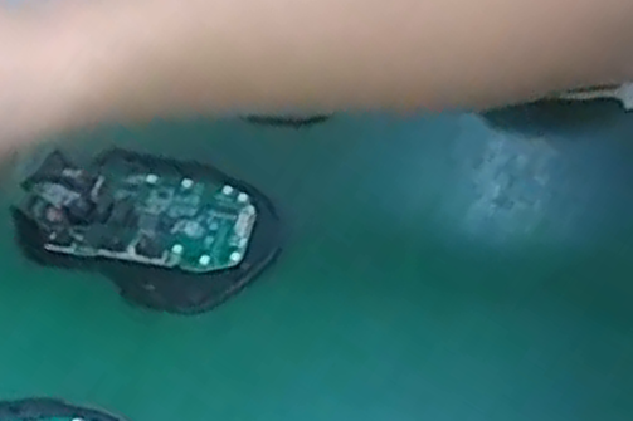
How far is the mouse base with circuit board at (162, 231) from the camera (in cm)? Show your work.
Edge pixels: (17, 197), (274, 260)
Physical span ≈ 12.0 cm
Apparent span = √((274 - 17)² + (260 - 197)²) = 265 px
Focal length ≈ 1010 px
Depth = focal length · physical span / apparent span = 1010 · 12.0 / 265 = 45.7 cm
